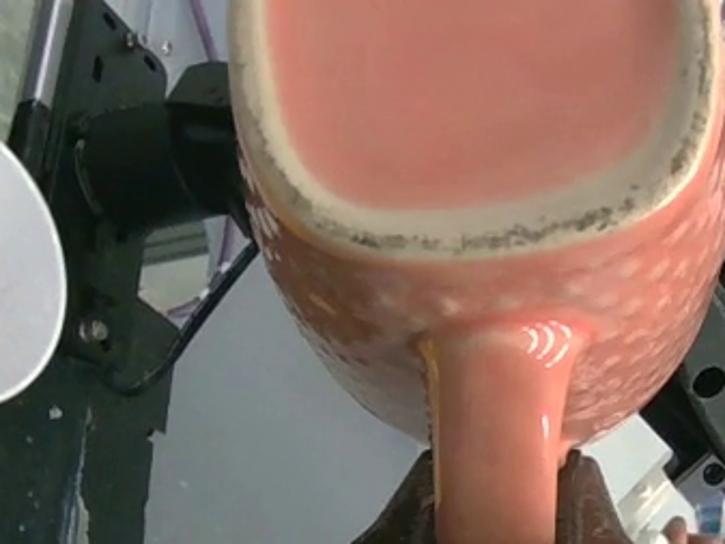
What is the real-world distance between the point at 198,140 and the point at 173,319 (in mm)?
129

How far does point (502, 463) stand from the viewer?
91 mm

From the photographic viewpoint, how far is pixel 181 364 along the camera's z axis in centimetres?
56.7

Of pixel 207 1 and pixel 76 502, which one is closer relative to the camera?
pixel 76 502

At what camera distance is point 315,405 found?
0.716 metres

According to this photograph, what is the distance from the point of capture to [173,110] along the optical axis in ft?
1.560

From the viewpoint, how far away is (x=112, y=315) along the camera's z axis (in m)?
0.508

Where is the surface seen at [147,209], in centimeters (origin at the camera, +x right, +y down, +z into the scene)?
(-10.5, -3.0, 50.5)

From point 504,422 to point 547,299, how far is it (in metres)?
0.014

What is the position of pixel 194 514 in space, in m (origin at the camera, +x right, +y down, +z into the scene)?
(-0.094, 0.140, 0.549)

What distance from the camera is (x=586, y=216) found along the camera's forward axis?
0.077 metres

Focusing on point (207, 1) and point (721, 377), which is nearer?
point (721, 377)

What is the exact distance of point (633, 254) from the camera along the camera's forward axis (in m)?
0.080

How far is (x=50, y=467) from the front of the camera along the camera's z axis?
1.493 feet

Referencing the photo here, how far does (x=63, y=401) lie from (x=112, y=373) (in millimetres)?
36

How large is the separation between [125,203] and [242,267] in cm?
9.1

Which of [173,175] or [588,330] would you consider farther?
[173,175]

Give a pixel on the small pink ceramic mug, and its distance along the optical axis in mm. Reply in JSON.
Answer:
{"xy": [482, 140], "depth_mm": 81}
